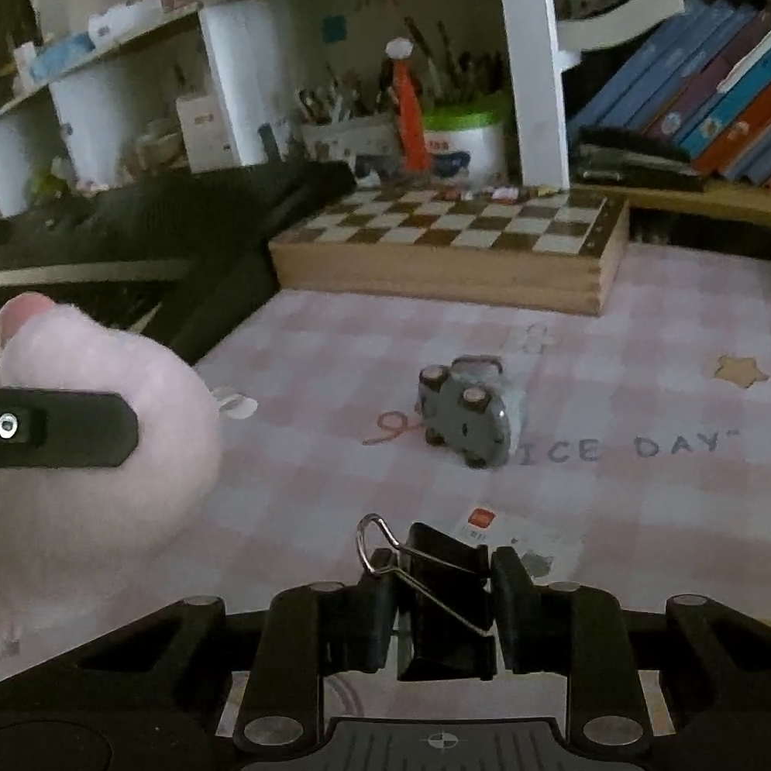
What horizontal direction, left or right, takes the wooden chessboard box seen at (540, 252) to the small white box seen at (208, 147) in this picture?
left

Suppose the fingers open to 3 centimetres. Is the grey toy car seen at (471, 409) narrow enough to slip between them? True or false?
false

Reply with right or left: which side of the small white box seen at (208, 147) is the grey toy car seen at (471, 409) on in the image?
right

Toward the small white box seen at (208, 147) in the image: is the grey toy car seen at (471, 409) moved up or down?
up

